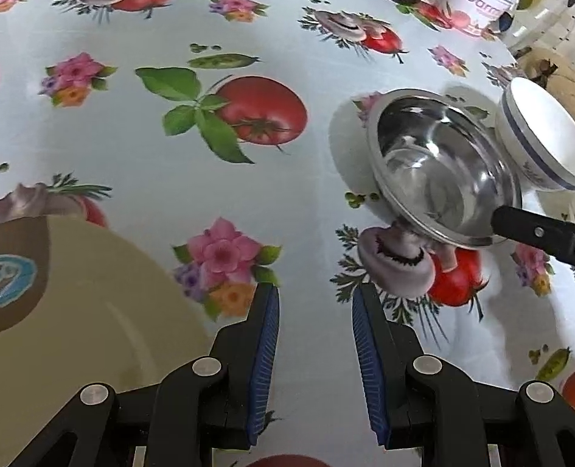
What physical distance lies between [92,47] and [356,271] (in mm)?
255

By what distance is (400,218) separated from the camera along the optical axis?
9.59 inches

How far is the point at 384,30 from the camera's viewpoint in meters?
0.357

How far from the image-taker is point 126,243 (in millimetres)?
156

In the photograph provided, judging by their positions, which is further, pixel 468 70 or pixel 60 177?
pixel 468 70

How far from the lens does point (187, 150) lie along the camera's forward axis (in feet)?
0.732

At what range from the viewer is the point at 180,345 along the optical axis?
150 mm

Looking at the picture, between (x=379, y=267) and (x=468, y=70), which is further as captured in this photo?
(x=468, y=70)

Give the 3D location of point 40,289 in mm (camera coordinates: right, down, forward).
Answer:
(-111, 28, 141)

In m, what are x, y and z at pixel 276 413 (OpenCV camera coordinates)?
(-0.007, 0.090, 0.172)

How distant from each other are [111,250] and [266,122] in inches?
5.63

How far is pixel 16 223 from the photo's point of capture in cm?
14.2

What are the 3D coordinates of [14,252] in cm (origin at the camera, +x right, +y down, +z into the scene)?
(-12.6, 1.2, 13.9)

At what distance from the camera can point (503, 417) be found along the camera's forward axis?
0.063 m

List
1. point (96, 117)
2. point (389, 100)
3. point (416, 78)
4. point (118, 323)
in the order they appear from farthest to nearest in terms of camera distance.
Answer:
point (416, 78) → point (389, 100) → point (96, 117) → point (118, 323)

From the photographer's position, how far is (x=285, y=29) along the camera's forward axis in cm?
30.6

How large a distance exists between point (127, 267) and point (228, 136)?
0.388 feet

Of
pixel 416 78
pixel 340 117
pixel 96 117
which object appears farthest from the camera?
pixel 416 78

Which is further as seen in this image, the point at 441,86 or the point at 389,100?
the point at 441,86

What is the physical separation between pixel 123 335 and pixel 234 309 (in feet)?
0.200

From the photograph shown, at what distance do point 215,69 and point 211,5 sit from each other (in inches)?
3.76

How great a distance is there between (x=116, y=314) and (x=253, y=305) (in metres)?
0.078

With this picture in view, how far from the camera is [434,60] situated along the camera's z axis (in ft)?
1.175
